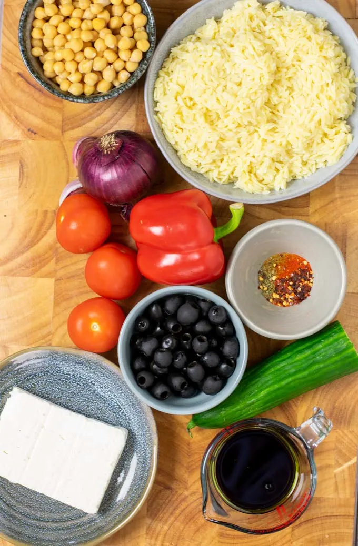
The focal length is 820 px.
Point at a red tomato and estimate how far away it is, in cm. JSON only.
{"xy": [82, 224], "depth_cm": 74.0}
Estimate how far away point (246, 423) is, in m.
0.74
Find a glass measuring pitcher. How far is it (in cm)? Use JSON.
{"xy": [261, 473], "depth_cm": 72.9}
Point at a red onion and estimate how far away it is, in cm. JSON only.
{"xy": [116, 166], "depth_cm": 72.5}
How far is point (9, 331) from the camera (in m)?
0.78
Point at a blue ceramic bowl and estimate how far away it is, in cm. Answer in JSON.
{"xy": [173, 400], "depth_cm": 73.3}
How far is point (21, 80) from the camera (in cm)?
78.4
